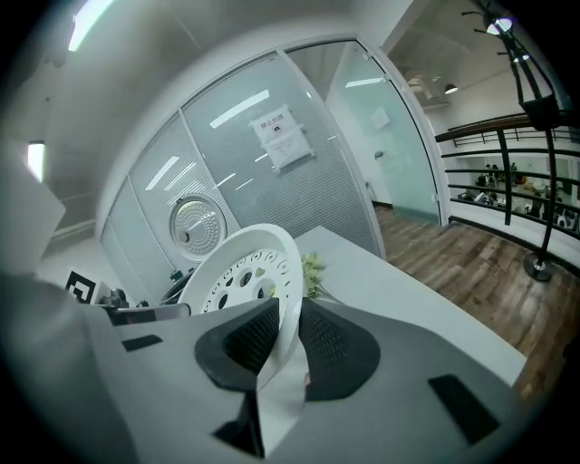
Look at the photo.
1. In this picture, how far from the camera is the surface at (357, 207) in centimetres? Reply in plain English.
Relative to the camera, the surface at (357, 207) sits at a depth of 111 cm.
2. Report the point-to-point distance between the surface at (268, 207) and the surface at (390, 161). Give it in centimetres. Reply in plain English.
Between the surface at (268, 207) and the surface at (390, 161), the distance is 176 cm.
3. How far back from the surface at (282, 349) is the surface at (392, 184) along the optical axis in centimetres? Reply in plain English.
The surface at (392, 184) sits deeper in the scene than the surface at (282, 349), by 161 cm.
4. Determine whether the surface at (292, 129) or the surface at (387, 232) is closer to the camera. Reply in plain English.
Of the surface at (387, 232) and the surface at (292, 129), the one nearer the lens is the surface at (292, 129).
